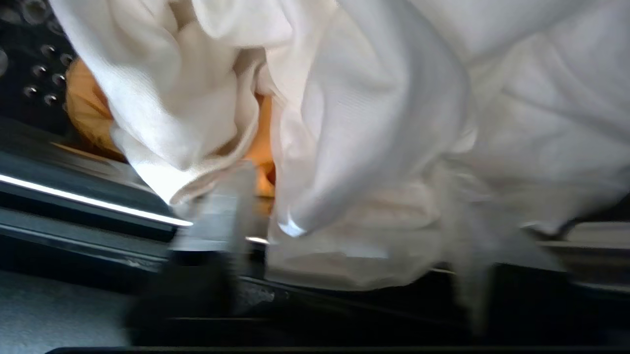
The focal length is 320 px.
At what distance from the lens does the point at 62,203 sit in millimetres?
131

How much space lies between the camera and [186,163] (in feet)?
0.343

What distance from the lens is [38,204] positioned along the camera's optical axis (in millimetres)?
131

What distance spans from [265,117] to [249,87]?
1.5 cm

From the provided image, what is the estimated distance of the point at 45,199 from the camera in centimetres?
13.0

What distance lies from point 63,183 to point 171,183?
58mm

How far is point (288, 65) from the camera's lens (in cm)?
10.2

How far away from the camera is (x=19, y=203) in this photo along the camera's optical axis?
0.130 metres

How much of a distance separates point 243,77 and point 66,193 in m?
0.089

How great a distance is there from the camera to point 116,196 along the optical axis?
133mm

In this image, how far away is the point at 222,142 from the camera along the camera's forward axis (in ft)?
0.367

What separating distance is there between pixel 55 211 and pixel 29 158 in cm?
2.4

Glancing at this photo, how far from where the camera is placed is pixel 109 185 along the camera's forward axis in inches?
5.22

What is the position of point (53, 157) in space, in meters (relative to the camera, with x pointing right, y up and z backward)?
(-0.111, 0.009, -0.135)

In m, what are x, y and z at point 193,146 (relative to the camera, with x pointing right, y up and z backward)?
(-0.039, 0.010, -0.103)

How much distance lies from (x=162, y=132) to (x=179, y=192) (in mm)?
24

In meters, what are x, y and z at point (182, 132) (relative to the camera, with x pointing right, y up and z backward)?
(-0.041, 0.014, -0.100)
